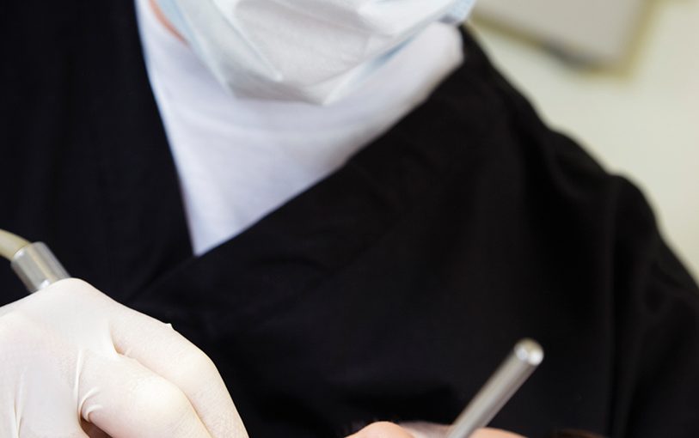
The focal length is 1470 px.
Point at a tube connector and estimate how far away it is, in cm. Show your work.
Pixel: (38, 266)
Edges: (15, 254), (69, 277)
Size in pixels = sqrt((69 - 15)^2 + (277 - 254)^2) = 59 px
True size: about 2.3 cm
Depth = focal length * true size / size in pixels = 1470 * 2.3 / 59 = 57.3 cm
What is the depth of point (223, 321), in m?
0.682
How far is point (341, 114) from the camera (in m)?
0.751
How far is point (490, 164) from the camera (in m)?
0.755
